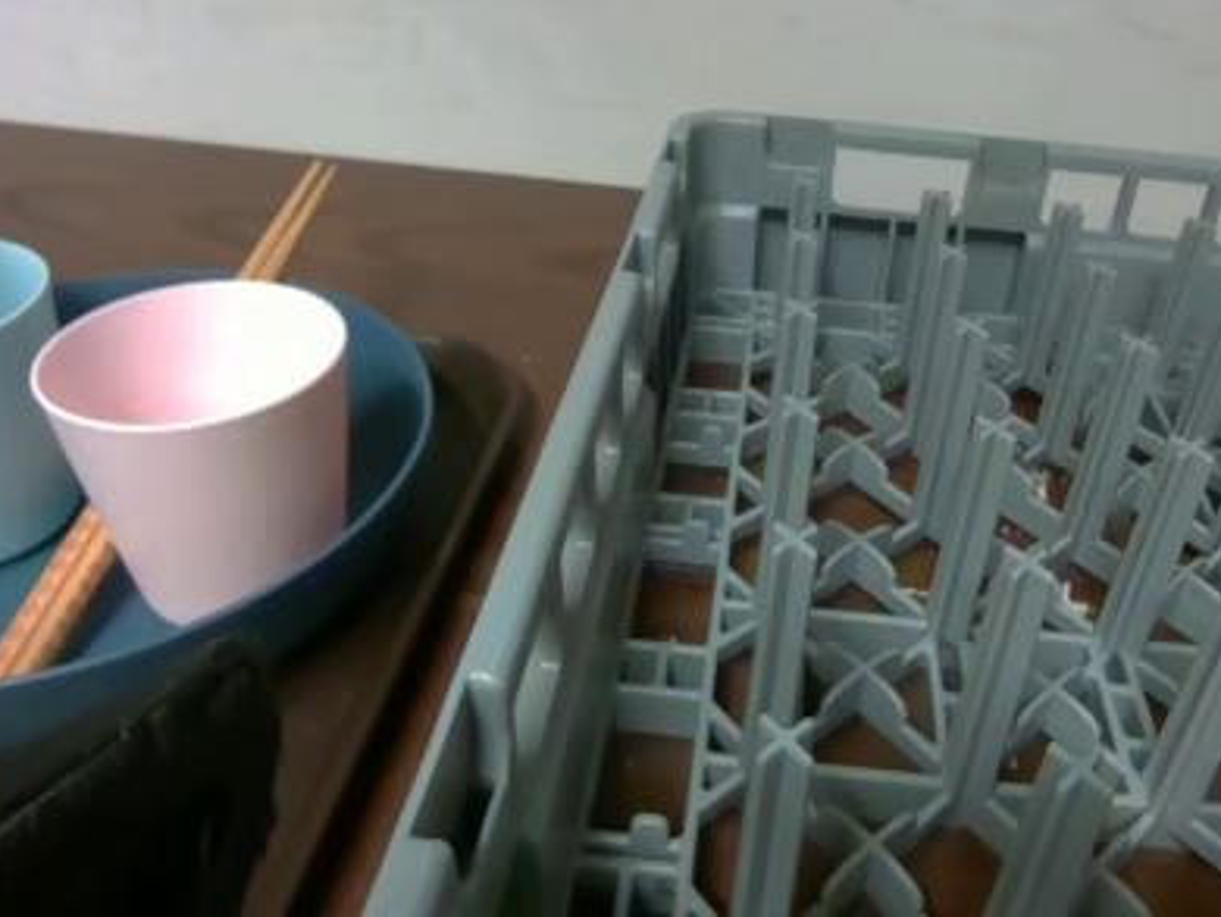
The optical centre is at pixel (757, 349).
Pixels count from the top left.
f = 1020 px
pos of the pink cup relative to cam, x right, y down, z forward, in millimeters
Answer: (-170, 12, 305)
